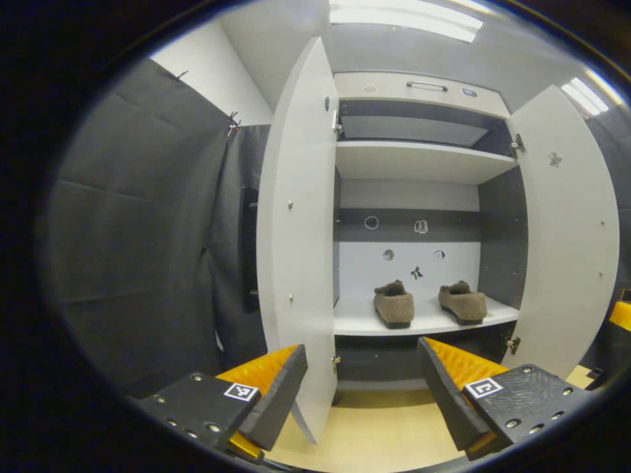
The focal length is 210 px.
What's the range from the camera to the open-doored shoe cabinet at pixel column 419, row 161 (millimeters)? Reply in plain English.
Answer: Measured from the camera, the open-doored shoe cabinet at pixel column 419, row 161 is 484 millimeters away.
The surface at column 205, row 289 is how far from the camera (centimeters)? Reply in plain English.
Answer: From the lens, the surface at column 205, row 289 is about 94.0 centimeters away.
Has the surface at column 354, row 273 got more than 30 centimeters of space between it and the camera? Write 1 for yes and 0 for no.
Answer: 1
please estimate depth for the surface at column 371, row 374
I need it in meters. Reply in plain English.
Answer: The surface at column 371, row 374 sits 0.428 meters from the camera.
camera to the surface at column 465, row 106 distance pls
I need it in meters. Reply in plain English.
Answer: The distance between the lens and the surface at column 465, row 106 is 0.360 meters.
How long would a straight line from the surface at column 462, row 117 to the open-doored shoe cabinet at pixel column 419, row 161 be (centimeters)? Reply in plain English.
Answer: The straight-line distance between the surface at column 462, row 117 and the open-doored shoe cabinet at pixel column 419, row 161 is 23.4 centimeters.
